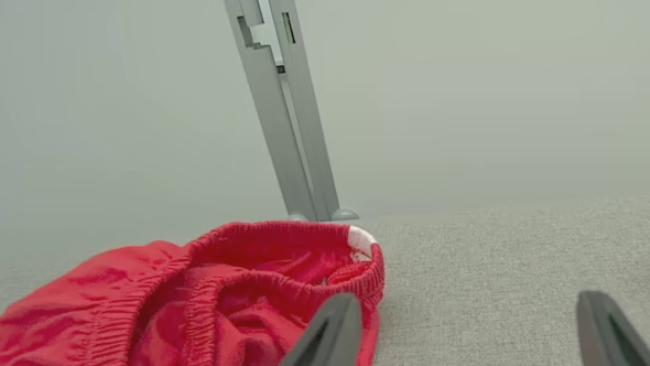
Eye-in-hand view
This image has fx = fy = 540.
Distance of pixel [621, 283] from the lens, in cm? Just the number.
29.6
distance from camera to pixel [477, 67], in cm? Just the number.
68.2
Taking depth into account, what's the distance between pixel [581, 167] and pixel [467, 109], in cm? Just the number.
17.6
